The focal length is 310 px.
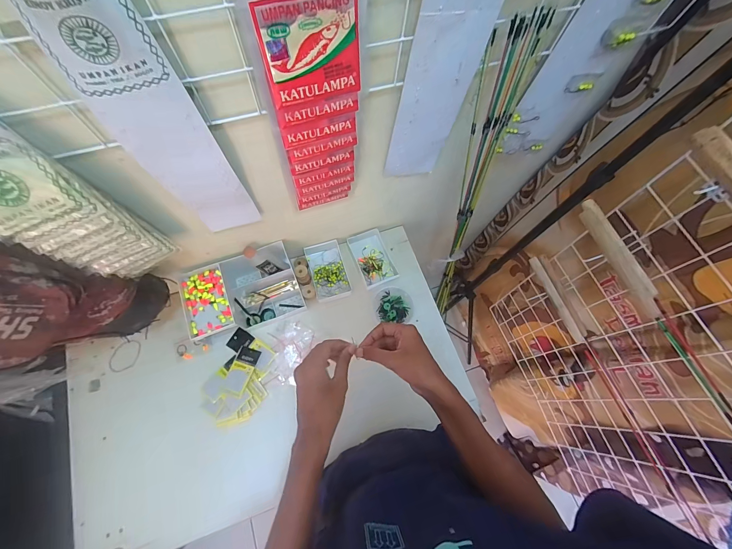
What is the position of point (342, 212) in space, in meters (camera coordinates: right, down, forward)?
(-0.051, -0.134, 0.683)

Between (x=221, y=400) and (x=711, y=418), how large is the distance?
0.885 metres

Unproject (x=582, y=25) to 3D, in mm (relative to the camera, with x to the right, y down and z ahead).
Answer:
(281, -322, 408)

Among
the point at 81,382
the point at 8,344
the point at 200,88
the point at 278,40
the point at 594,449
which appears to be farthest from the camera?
the point at 594,449

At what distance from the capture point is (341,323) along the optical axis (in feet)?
2.366

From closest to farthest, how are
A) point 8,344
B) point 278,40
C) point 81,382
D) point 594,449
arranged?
1. point 278,40
2. point 8,344
3. point 81,382
4. point 594,449

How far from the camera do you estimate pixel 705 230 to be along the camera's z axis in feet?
1.628

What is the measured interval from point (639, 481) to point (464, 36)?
86.5 cm

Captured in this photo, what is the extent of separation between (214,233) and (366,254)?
35.4cm

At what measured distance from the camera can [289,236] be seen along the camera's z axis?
26.64 inches

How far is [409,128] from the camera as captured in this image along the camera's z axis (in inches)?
19.15

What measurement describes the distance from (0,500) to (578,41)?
4.185 feet

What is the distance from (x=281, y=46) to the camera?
304 millimetres

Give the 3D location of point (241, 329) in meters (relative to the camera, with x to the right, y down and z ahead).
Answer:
(-0.283, 0.124, 0.713)

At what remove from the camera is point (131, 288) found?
1.748 ft

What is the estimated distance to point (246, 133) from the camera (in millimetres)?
414

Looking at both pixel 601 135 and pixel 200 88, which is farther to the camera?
pixel 601 135

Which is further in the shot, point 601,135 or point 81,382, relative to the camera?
point 81,382

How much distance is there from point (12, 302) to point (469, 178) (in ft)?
2.239

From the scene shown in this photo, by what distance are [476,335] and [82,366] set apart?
51.81 inches

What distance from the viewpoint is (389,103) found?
1.452 ft

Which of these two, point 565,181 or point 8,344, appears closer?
point 8,344

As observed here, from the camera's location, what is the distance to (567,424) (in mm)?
807
